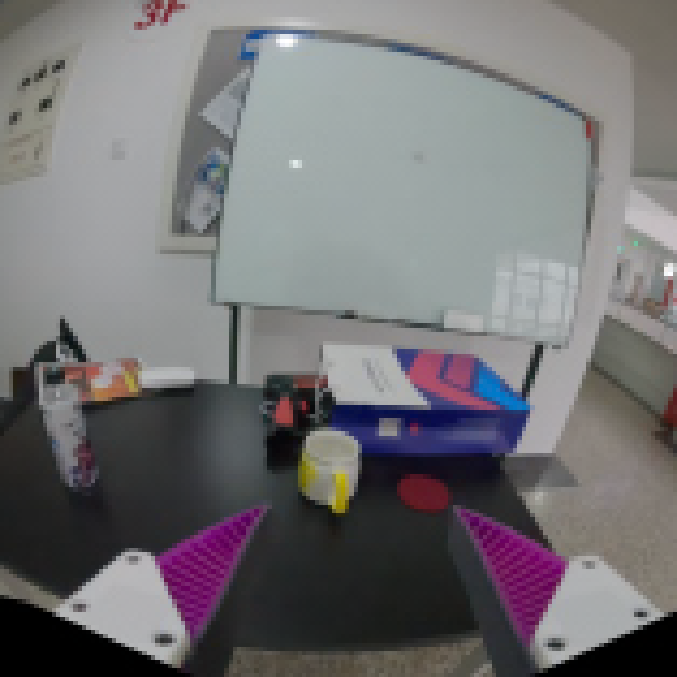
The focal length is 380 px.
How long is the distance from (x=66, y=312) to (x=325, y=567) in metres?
1.757

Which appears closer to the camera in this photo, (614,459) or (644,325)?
(614,459)

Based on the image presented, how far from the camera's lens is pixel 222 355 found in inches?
63.06

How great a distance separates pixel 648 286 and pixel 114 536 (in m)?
5.511

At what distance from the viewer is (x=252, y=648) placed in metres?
0.290

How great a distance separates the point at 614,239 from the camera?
148.4 cm

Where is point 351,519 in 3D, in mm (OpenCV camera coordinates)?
(16, 260, 501)

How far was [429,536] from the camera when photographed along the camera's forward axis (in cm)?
48.1

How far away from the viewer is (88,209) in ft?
4.384

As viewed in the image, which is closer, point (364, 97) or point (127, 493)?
point (127, 493)

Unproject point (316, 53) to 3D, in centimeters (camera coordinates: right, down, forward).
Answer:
(-8.5, -90.1, 92.5)

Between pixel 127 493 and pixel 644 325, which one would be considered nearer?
pixel 127 493

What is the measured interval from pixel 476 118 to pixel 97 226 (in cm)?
156.3

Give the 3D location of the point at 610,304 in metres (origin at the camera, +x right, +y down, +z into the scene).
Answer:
(3.538, -0.537, 4.001)

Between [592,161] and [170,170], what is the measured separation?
1.880 metres

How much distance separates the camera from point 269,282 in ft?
3.527

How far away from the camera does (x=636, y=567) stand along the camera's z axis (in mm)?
1123

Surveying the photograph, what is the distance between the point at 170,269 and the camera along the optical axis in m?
1.466

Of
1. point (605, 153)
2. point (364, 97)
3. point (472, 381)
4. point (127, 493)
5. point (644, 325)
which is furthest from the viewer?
point (644, 325)

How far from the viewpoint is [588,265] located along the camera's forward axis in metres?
1.528

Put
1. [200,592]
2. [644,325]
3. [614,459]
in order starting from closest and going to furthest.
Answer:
[200,592]
[614,459]
[644,325]

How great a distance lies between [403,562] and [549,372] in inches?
65.25

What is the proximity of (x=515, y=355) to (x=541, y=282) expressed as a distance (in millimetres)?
599
